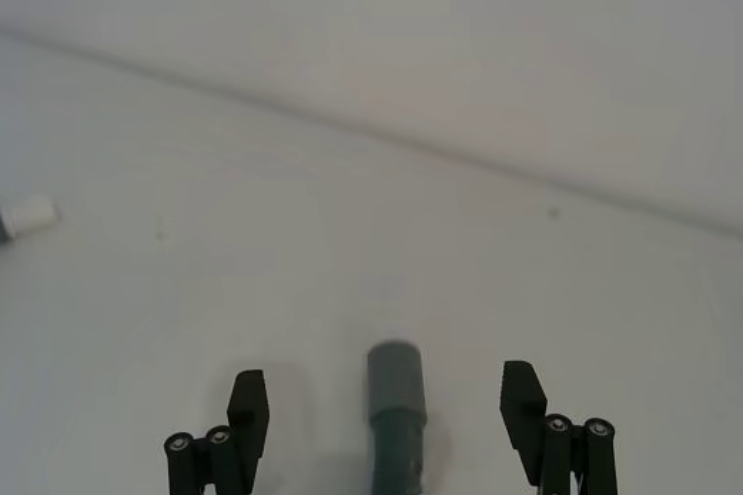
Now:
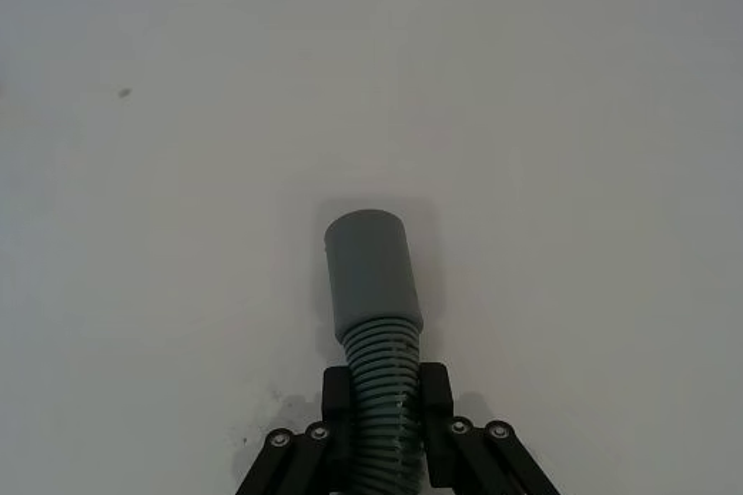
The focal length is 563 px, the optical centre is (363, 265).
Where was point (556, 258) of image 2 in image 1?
[467, 383]
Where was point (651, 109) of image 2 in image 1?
[530, 290]
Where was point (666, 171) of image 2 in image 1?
[539, 333]
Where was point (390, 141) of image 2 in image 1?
[357, 293]
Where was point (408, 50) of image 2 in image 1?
[372, 232]
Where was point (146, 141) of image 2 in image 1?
[177, 271]
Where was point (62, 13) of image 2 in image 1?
[116, 169]
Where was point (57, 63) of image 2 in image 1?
[110, 205]
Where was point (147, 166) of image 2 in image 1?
[178, 289]
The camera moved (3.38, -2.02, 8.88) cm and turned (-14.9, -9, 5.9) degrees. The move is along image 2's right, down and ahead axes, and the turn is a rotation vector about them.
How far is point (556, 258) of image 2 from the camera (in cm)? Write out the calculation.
Same point in image 1: (467, 383)
Lens distortion: small
Corrected for the turn = (467, 383) rotated by (14.9, 9, -5.9) degrees = (564, 220)
Parallax in y = 220 - 258 = -38 px
Pixels from centre = 220 - 265 = -45 px
Depth = (focal length * move down - pixels from centre * move ahead) / parallax = (563 * (-2.02) - (-45) * 8.88) / (-38) = (-1137.26 - (-399.6)) / (-38) = -737.66 / (-38) = 19.4 cm
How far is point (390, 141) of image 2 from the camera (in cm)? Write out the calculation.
Same point in image 1: (357, 293)
Lens distortion: small
Corrected for the turn = (357, 293) rotated by (14.9, 9, -5.9) degrees = (442, 140)
Parallax in x = 442 - 390 = 52 px
Pixels from centre = 442 - 363 = 79 px
Depth = (focal length * move right - pixels from centre * move ahead) / parallax = (563 * 3.38 - 79 * 8.88) / 52 = (1902.94 - 701.52) / 52 = 1201.42 / 52 = 23.1 cm
